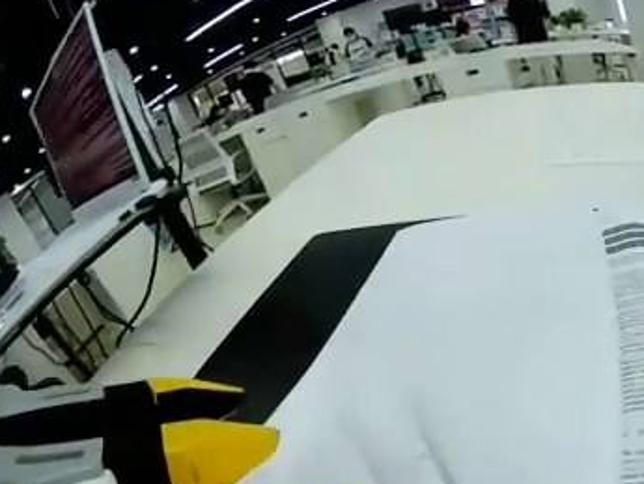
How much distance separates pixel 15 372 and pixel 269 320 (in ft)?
4.94

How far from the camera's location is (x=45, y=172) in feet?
15.02

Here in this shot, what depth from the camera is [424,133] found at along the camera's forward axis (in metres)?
0.72

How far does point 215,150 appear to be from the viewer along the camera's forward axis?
307.0 cm

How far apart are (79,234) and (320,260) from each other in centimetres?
31.5

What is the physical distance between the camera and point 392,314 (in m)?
0.26

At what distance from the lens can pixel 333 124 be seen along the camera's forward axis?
2556 mm

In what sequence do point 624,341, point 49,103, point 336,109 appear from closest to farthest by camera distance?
point 624,341
point 49,103
point 336,109

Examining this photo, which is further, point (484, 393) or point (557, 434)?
point (484, 393)

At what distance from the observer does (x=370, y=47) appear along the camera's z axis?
5.44 meters

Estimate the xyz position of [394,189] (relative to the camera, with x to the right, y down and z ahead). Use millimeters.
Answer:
(91, -68, 494)

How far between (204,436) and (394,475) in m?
0.09

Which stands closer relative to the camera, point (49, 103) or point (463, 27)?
point (49, 103)

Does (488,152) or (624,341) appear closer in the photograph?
(624,341)

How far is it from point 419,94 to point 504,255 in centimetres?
550.0

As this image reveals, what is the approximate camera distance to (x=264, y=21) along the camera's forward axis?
18.084ft

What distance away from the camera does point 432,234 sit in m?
0.35

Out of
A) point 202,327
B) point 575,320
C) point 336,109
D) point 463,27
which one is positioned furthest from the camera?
point 463,27

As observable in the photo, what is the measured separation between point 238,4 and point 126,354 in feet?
19.19

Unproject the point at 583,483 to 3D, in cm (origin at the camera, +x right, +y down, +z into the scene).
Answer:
(10.4, 8.7, 10.7)

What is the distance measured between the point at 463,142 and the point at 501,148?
83mm

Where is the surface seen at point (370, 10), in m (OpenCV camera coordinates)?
(0.771, -3.890, 5.693)

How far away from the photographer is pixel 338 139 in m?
2.59
